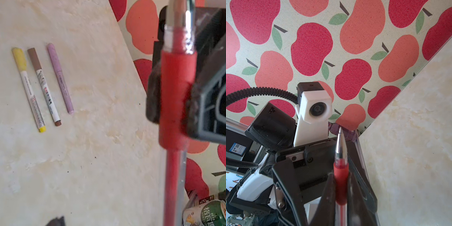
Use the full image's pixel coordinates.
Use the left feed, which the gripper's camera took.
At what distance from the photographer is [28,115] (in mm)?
446

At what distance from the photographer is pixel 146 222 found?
1.930ft

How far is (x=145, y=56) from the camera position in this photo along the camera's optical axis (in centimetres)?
89.0

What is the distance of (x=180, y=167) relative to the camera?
0.085 m

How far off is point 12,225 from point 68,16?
43.8cm

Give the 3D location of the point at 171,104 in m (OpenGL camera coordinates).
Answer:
(0.018, 0.003, -0.078)

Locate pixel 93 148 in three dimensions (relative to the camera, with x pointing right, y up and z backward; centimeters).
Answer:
(-3.4, -6.3, -54.0)

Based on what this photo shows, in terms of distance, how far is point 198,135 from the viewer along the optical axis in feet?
0.252

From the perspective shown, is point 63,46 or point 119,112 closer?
point 63,46

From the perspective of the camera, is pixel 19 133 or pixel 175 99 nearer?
pixel 175 99

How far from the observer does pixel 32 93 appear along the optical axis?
455 mm

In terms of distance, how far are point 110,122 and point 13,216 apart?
0.289m

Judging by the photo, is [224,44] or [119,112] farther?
[119,112]

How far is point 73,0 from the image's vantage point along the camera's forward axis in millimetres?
683

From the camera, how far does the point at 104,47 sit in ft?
2.373

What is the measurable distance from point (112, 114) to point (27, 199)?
0.927 feet

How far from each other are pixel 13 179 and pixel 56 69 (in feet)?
0.699
